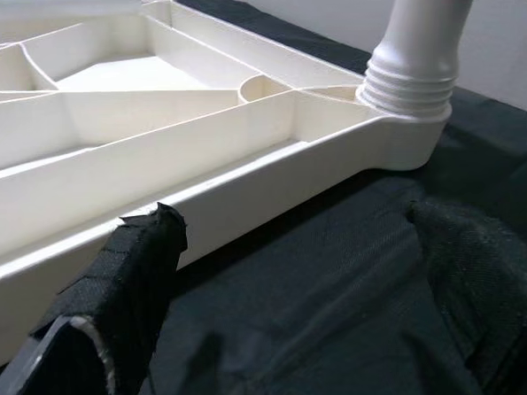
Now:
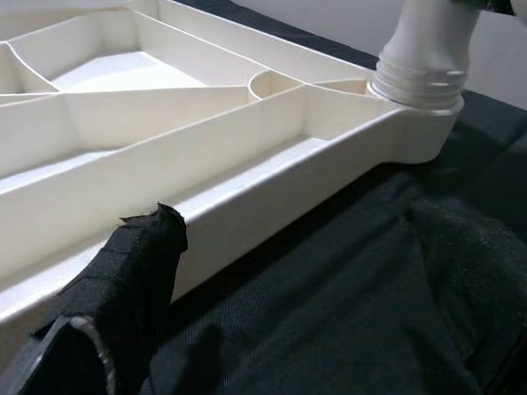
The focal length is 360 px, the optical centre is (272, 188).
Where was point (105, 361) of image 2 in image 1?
on the gripper
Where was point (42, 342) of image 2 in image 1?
on the gripper
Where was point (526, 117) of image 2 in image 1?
out of view
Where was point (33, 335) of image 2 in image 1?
on the gripper
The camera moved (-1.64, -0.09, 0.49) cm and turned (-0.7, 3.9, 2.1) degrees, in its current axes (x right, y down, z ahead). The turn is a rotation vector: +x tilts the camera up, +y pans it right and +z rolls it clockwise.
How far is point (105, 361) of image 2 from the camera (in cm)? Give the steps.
In image 1: it moves with the camera, so can't triangulate
Depth ≈ 6.3 cm
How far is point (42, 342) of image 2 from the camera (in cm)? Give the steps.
In image 1: it moves with the camera, so can't triangulate
Depth ≈ 5.5 cm
